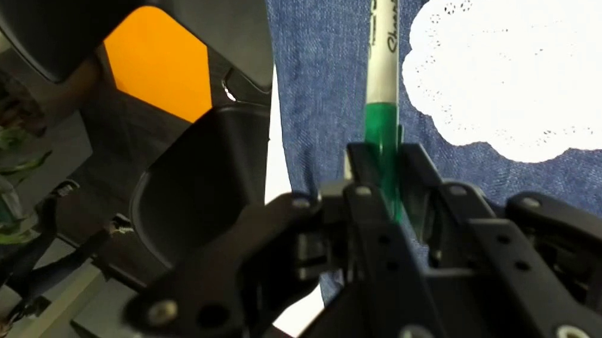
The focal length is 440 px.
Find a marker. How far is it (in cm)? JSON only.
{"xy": [383, 137], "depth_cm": 16.4}
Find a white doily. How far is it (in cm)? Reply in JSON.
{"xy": [542, 56], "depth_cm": 44.4}
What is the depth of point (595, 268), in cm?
10.3
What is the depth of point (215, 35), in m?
1.017
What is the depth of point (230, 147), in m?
1.218
